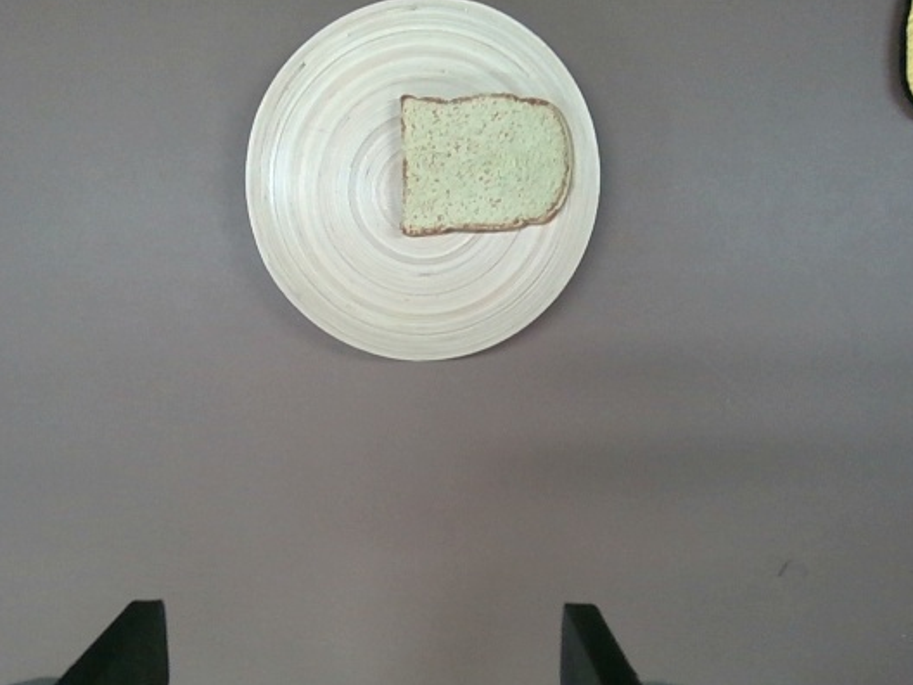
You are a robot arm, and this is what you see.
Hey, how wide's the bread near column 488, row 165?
Around 142 mm

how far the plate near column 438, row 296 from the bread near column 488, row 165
Around 120 mm

